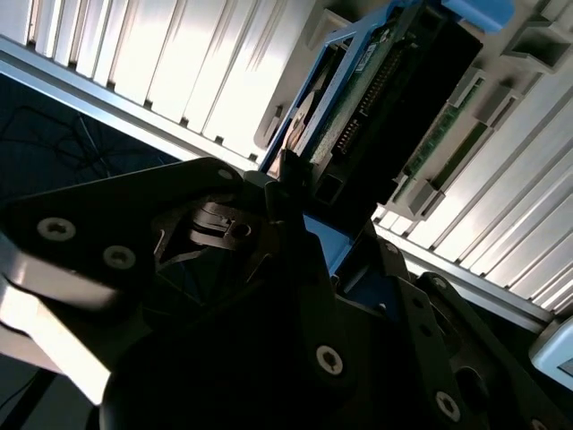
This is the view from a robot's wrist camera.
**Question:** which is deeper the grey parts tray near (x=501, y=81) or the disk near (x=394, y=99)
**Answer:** The grey parts tray.

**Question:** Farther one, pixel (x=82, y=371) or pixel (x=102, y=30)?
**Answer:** Pixel (x=102, y=30).

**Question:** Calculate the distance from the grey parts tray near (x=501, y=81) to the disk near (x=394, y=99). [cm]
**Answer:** 28.7 centimetres.

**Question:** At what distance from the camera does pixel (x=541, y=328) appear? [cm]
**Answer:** 47.7 centimetres.

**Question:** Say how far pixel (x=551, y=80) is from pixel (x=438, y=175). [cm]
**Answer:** 13.1 centimetres.

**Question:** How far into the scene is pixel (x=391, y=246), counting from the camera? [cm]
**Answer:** 12.9 centimetres.

